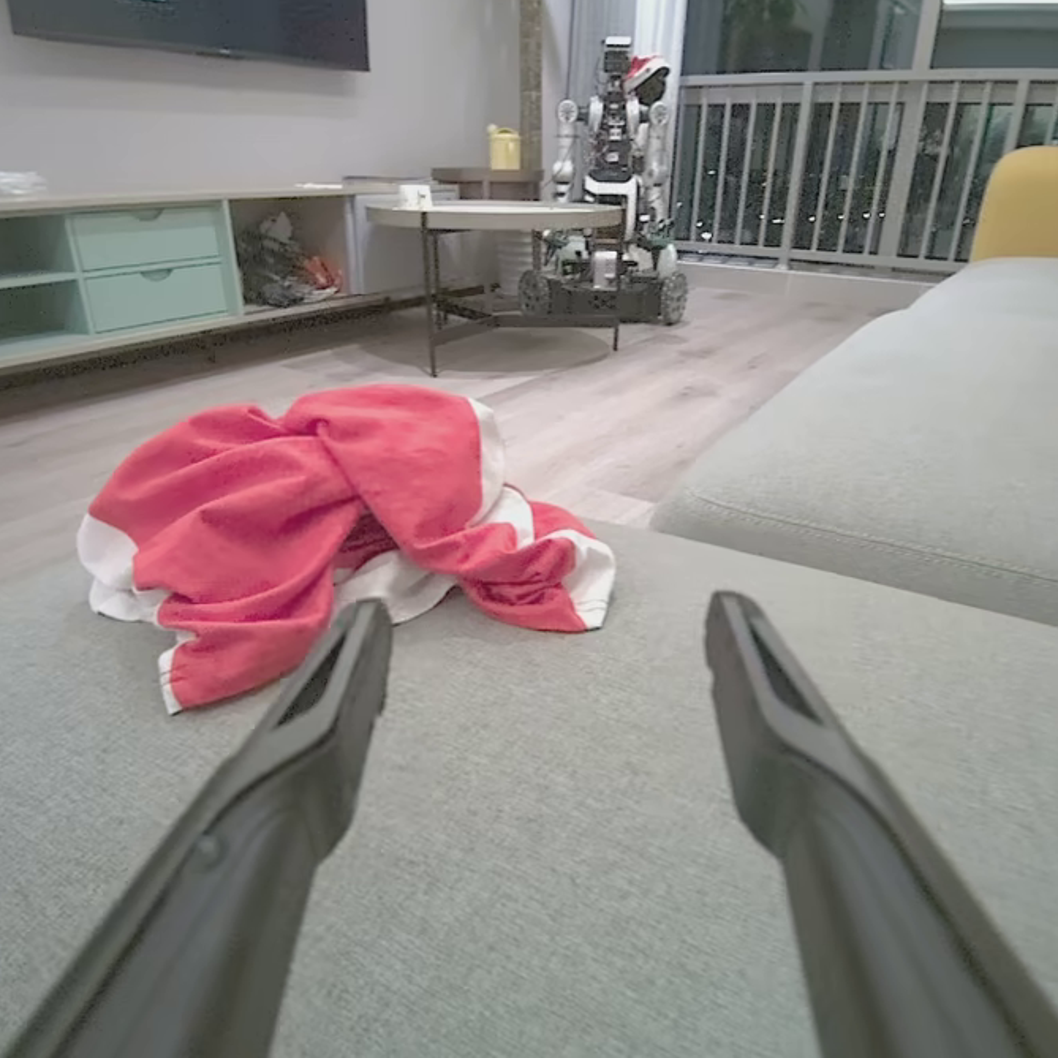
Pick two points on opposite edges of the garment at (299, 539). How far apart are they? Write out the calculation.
Real size ≈ 23.8 cm
Edges: (90, 582), (524, 494)
Size in pixels = √((524 - 90)² + (582 - 494)²) = 443 px
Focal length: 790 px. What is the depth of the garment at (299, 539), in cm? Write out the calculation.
Distance from the camera = focal length · real size / size in pixels = 790 · 23.8 / 443 = 42.4 cm
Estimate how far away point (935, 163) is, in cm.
322.6
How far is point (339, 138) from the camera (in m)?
2.820
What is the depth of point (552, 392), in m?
2.152
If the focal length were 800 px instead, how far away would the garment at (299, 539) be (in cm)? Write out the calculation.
Distance from the camera = focal length · real size / size in pixels = 800 · 23.8 / 443 = 43.0 cm
